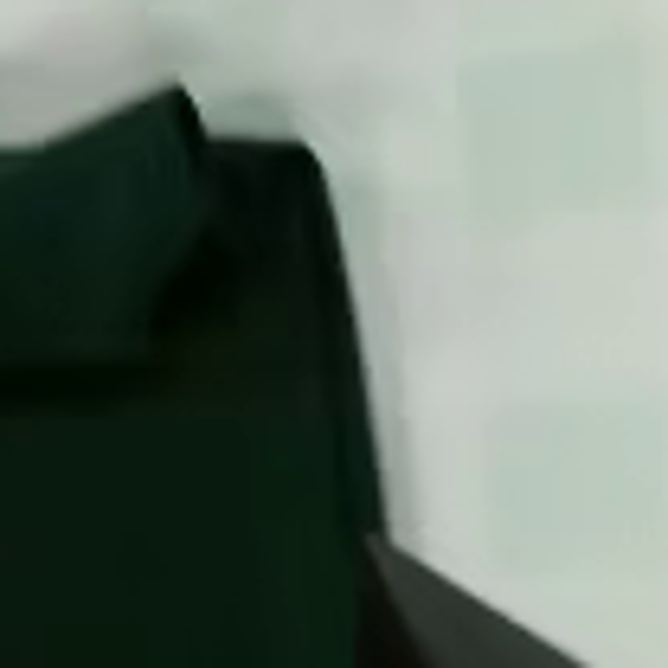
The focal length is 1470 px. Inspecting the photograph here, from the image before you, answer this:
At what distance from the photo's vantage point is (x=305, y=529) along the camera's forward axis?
333mm

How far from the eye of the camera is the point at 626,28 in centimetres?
31.4

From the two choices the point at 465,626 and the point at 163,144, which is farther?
the point at 163,144

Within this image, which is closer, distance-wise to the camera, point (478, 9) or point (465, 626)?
point (465, 626)

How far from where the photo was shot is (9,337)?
1.147ft

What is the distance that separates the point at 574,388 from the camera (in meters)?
0.33

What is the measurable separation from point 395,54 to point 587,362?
0.08m

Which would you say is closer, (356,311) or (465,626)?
(465,626)

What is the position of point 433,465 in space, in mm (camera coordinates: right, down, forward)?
(22, 30, 340)

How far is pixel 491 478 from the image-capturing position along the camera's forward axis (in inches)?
13.25

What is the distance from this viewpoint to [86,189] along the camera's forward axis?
34.2cm

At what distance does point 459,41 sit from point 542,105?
0.02 meters

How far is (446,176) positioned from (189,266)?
61 millimetres

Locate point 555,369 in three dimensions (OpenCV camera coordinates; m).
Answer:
(0.048, 0.008, 0.329)

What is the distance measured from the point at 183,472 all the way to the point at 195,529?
14mm

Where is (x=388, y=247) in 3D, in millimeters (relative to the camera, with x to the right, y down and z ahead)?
(12, -20, 338)

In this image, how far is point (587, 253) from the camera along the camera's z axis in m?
0.33

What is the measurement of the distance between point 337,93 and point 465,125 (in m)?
0.03

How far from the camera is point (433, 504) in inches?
13.44

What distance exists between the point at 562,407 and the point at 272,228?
2.95 inches

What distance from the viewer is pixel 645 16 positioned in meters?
0.31
